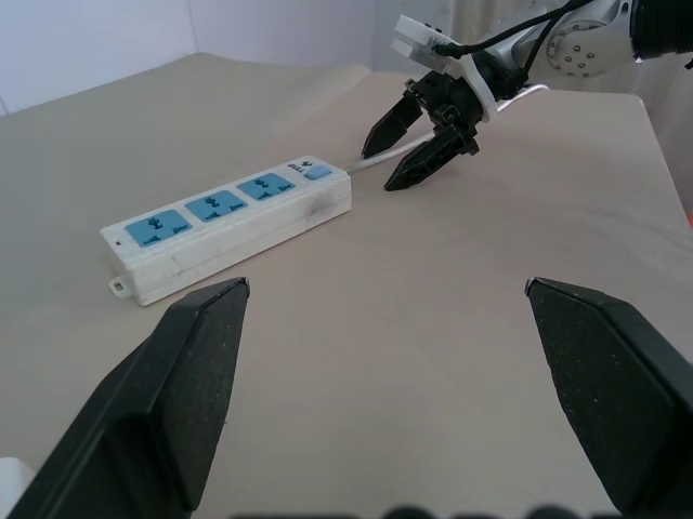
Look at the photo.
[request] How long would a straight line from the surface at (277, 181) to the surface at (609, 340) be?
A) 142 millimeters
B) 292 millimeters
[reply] B) 292 millimeters
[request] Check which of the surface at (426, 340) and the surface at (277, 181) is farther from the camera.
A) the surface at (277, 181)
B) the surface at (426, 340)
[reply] A) the surface at (277, 181)
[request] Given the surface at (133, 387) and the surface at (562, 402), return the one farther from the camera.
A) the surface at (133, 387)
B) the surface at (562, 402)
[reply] B) the surface at (562, 402)
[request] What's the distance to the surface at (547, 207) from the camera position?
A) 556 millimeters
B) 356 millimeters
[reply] B) 356 millimeters
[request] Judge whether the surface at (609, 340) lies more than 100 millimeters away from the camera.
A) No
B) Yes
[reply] A) No
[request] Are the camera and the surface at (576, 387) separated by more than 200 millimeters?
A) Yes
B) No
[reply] B) No
